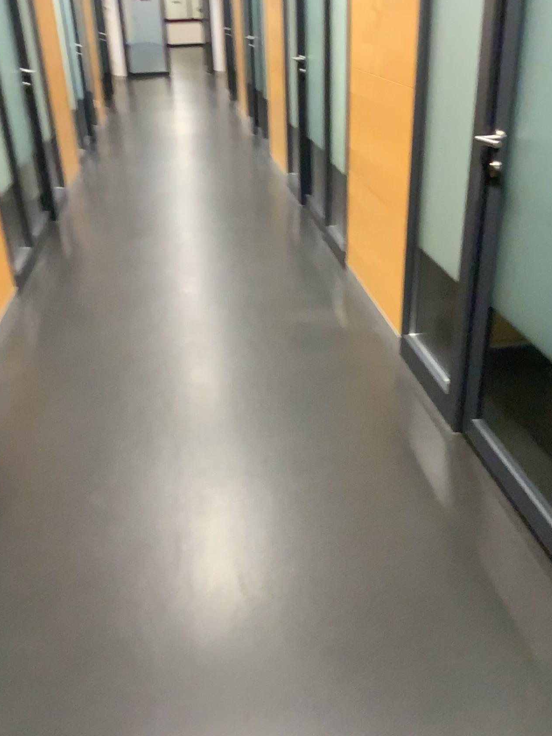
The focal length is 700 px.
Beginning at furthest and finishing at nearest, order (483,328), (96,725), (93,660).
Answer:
(483,328)
(93,660)
(96,725)

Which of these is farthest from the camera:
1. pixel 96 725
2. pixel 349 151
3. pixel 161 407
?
pixel 349 151

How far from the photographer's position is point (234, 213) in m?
4.96

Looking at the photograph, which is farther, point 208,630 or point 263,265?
point 263,265

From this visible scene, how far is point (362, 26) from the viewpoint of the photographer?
9.30 ft

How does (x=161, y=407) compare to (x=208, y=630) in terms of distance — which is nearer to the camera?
(x=208, y=630)

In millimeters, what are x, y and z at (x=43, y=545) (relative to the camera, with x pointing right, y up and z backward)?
(-677, -517, -2043)

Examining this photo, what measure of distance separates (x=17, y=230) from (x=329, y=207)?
205 centimetres

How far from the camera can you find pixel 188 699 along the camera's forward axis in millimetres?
1574

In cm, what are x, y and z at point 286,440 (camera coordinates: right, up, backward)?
(4, -26, -251)

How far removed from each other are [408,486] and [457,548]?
1.02 feet

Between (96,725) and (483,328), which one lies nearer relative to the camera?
(96,725)

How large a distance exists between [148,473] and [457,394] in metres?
1.07

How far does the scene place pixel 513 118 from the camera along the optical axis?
1858 mm

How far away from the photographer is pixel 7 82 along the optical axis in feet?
15.1

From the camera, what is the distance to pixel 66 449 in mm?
2487

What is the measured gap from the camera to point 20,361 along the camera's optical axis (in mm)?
3106

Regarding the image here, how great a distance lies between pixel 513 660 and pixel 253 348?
6.02 feet

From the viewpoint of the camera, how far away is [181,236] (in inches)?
181

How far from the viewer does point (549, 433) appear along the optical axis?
242cm

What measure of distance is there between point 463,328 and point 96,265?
2.60 m

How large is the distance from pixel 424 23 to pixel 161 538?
75.8 inches

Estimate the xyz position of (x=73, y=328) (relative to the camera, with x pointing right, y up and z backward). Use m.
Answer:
(-0.99, 0.19, -3.41)
